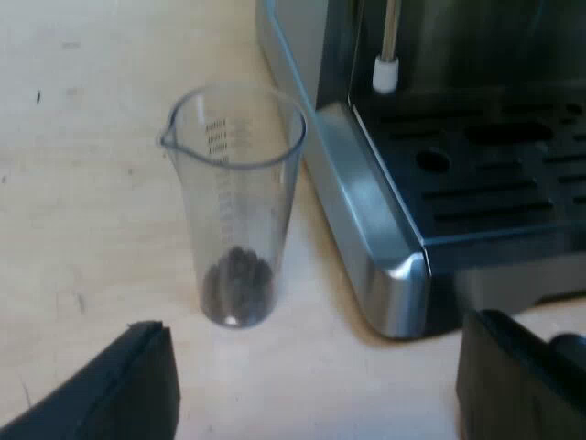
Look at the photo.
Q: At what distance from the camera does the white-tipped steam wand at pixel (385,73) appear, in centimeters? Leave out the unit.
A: 29
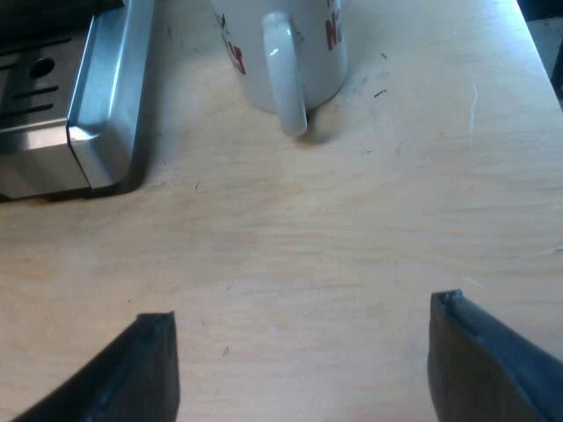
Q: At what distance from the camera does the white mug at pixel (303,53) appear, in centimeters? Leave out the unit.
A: 33
